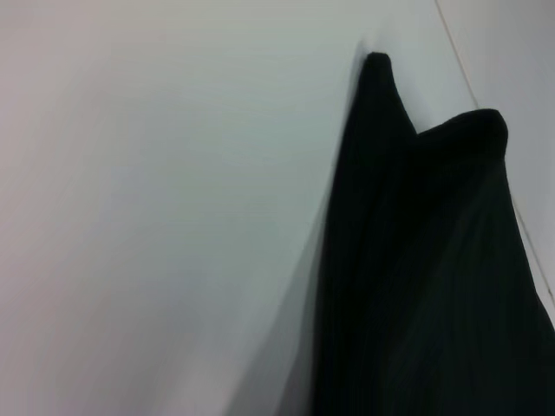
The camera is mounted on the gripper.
1. Is the spot at (331, 198) set back farther from the camera than the spot at (88, 40)? (Y/N)
Y.
2. As seen in the photo, which lies farther from the camera: the spot at (60, 162) or the spot at (290, 331)?
spot at (290, 331)
3. Range to the spot at (163, 339) (centimeters)? Leave out the unit.
15.1
4. Please tell me the depth of the spot at (235, 347) as seen from the camera. (in centimeters) Leave out the unit.
17.4
5. Looking at this photo, what's the depth of the spot at (136, 264) (centimeters)? Leave out the unit.
14.6
6. Estimate the real-world distance between the spot at (331, 198) and the spot at (136, 264). (in centimeters) Leave out the unit.
10.9
7. What is the distance between the spot at (163, 339) and the spot at (88, 40), measured point to point (centimeters)? Leave out the unit.
8.4
